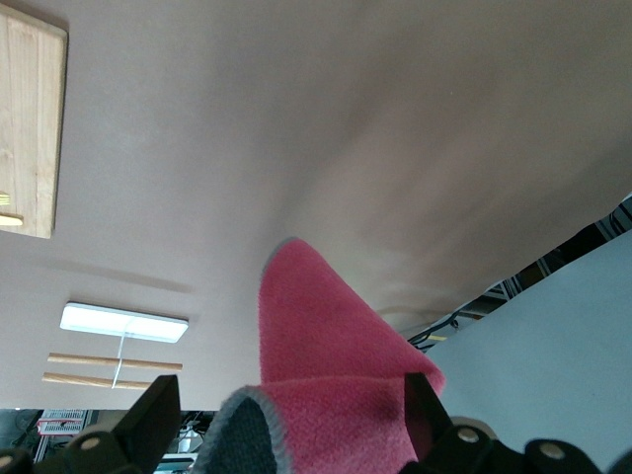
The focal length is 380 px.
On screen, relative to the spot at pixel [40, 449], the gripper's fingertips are higher.
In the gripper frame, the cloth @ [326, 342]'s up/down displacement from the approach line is 0.002 m up.
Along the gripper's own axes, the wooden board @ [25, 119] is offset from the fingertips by 0.305 m left, 0.159 m up and 0.270 m forward.
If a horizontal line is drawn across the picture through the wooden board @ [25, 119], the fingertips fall below it.
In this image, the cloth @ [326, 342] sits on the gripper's right.
